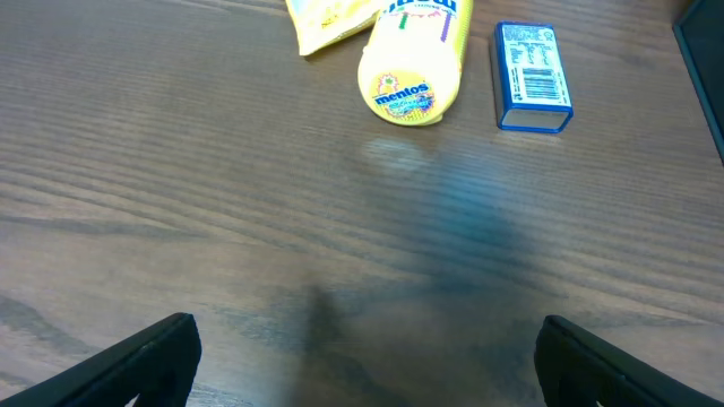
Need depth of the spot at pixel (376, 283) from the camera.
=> 0.182m
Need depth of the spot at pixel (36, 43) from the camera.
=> 0.263m
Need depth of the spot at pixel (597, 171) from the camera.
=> 0.215m
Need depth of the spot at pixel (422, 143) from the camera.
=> 0.223m
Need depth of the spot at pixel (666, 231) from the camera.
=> 0.197m
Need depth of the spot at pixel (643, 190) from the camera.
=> 0.209m
